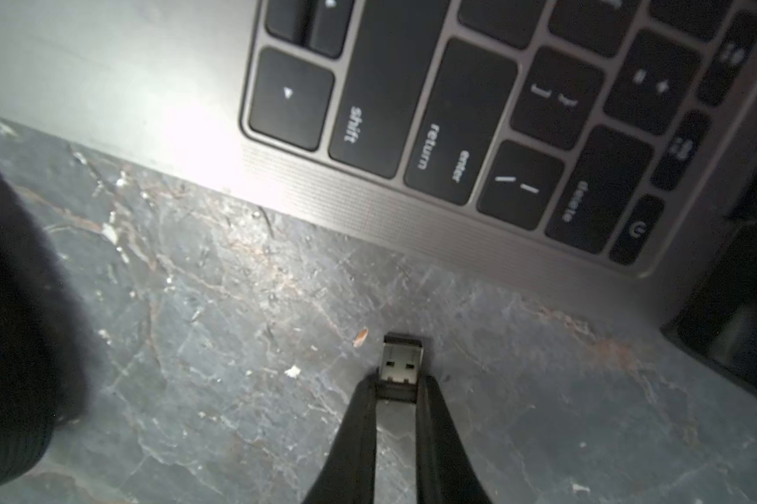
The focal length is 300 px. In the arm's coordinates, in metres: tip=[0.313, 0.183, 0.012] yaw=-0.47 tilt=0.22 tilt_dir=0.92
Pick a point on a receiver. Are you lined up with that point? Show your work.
Receiver: at (402, 364)
Where the gripper would land: (396, 404)
Error right in the picture ≈ 0.002 m
Error up in the picture ≈ 0.013 m
Picture right, in the arm's axes = (cos(yaw), sin(yaw)) = (cos(-0.47), sin(-0.47)) = (0.892, -0.453)
Picture up, in the arm's axes = (-sin(yaw), cos(yaw)) = (0.453, 0.892)
Move = error right · picture right + error up · picture up = 0.002 · (0.892, -0.453) + 0.013 · (0.453, 0.892) = (0.008, 0.011) m
New position = tip + move = (0.313, 0.183) + (0.008, 0.011) = (0.321, 0.194) m
Length of the move = √(0.008² + 0.011²) = 0.014 m
Lined up (within 0.02 m)? 0.014 < 0.02, so yes
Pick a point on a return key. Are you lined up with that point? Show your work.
Return key: at (441, 130)
Where the gripper would land: (396, 404)
Error right in the picture ≈ 0.010 m
Error up in the picture ≈ 0.078 m
Picture right, in the arm's axes = (cos(yaw), sin(yaw)) = (cos(-0.47), sin(-0.47)) = (0.892, -0.453)
Picture up, in the arm's axes = (-sin(yaw), cos(yaw)) = (0.453, 0.892)
Move = error right · picture right + error up · picture up = 0.010 · (0.892, -0.453) + 0.078 · (0.453, 0.892) = (0.044, 0.065) m
New position = tip + move = (0.313, 0.183) + (0.044, 0.065) = (0.357, 0.248) m
Length of the move = √(0.044² + 0.065²) = 0.078 m
Lined up (within 0.02 m)? 0.078 ≥ 0.02, so no
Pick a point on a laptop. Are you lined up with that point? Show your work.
Laptop: at (115, 71)
Where the gripper would land: (396, 404)
Error right in the picture ≈ -0.067 m
Error up in the picture ≈ 0.090 m
Picture right, in the arm's axes = (cos(yaw), sin(yaw)) = (cos(-0.47), sin(-0.47)) = (0.892, -0.453)
Picture up, in the arm's axes = (-sin(yaw), cos(yaw)) = (0.453, 0.892)
Move = error right · picture right + error up · picture up = -0.067 · (0.892, -0.453) + 0.090 · (0.453, 0.892) = (-0.019, 0.111) m
New position = tip + move = (0.313, 0.183) + (-0.019, 0.111) = (0.294, 0.294) m
Length of the move = √((-0.019)² + 0.111²) = 0.113 m
Lined up (within 0.02 m)? 0.113 ≥ 0.02, so no
